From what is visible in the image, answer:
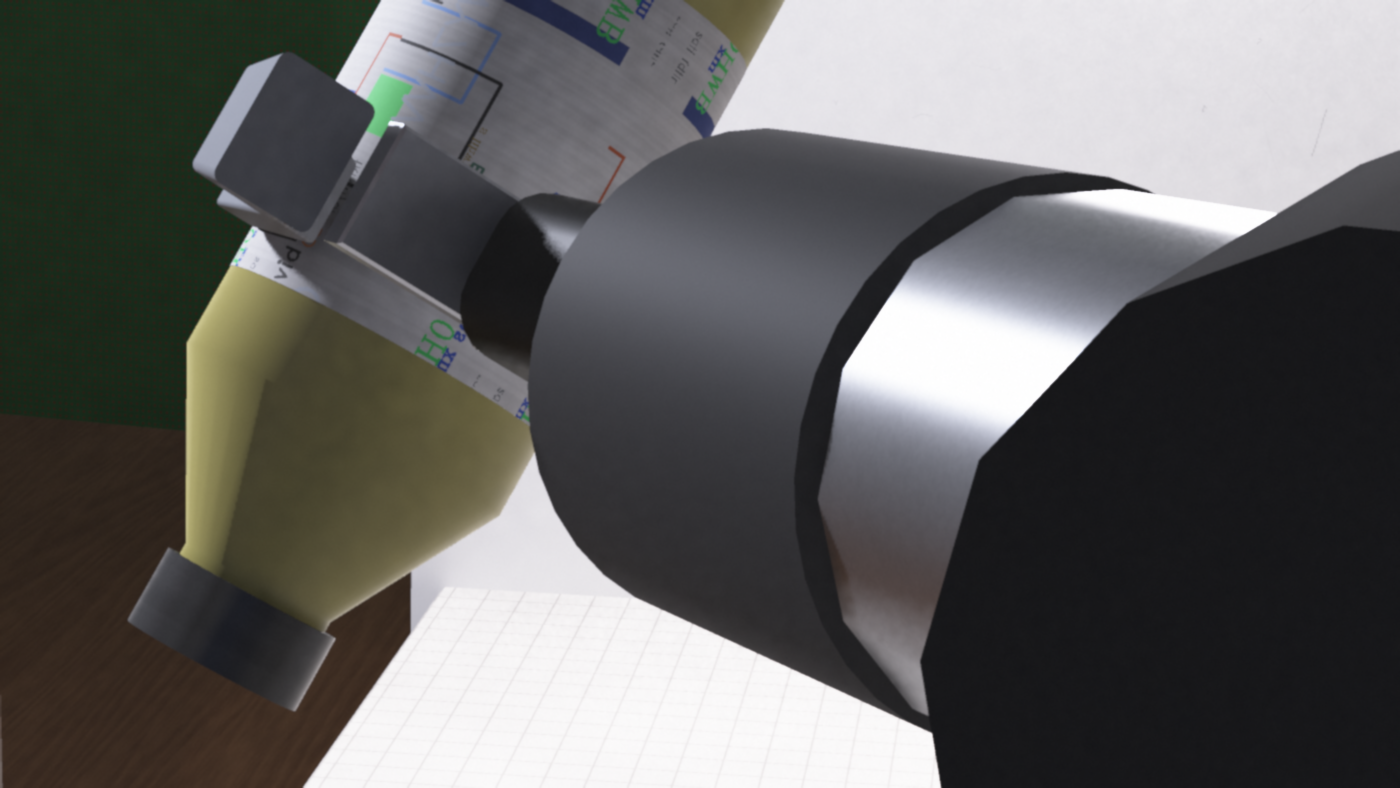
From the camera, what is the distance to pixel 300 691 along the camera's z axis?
482mm

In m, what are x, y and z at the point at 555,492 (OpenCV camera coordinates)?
(-0.018, 0.012, 0.383)

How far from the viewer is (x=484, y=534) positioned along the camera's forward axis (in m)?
1.062

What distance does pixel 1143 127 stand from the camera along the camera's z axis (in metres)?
1.007

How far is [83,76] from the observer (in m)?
4.079

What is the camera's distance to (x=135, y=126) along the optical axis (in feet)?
13.368

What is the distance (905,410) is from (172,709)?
2779 mm

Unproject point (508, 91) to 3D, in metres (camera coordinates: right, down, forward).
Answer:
(-0.029, -0.046, 0.468)

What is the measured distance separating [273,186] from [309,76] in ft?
0.051

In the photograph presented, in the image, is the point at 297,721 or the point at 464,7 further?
the point at 297,721

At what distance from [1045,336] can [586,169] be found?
7.26 inches

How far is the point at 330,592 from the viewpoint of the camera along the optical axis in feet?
1.566

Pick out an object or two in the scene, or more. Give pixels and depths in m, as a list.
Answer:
- bottle [372,377]: 0.463 m

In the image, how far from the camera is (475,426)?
1.543 ft

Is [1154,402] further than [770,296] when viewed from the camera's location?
No

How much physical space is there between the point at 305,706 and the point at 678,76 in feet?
8.577

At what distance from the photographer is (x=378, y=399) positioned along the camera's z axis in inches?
18.22

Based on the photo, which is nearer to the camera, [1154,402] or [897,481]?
[1154,402]
